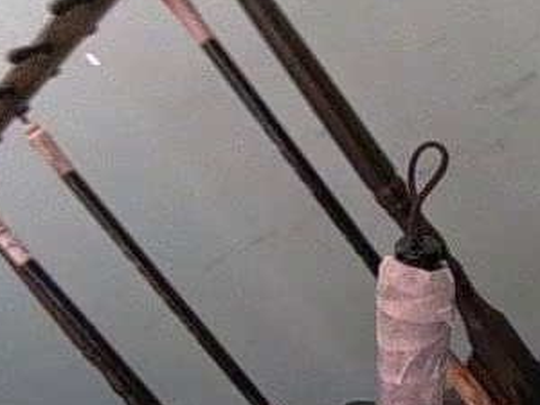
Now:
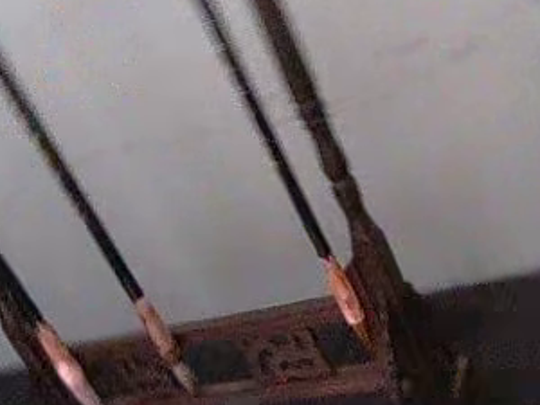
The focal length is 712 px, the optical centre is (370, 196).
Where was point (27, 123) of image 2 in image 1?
[127, 246]
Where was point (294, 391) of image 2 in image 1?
out of view
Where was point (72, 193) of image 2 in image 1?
[180, 310]
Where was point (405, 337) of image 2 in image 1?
out of view
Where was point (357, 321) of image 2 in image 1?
out of view
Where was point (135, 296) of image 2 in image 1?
out of view
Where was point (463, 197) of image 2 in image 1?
out of view
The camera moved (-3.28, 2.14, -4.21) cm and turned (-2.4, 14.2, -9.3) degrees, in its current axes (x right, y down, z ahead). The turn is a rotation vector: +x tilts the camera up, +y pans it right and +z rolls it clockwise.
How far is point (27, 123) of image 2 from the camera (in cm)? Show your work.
Match in image 1: (127, 246)
Lens distortion: small
With the camera's turn undone = (127, 246) rotated by (2.4, -14.2, 9.3) degrees = (-95, 160)
Disparity in x = -95 − 27 = -122 px
Pixels from centre = -95 − 370 = -465 px
Depth = (focal length × move right − pixels from centre × move ahead) ÷ disparity = (712 × (-3.28) − (-465) × (-4.21)) ÷ (-122) = (-2335.36 − 1957.65) ÷ (-122) = -4293.01 ÷ (-122) = 35.2 cm
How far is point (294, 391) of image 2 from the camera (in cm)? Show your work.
Match in image 1: out of view, so can't triangulate
Depth ≈ 39.9 cm
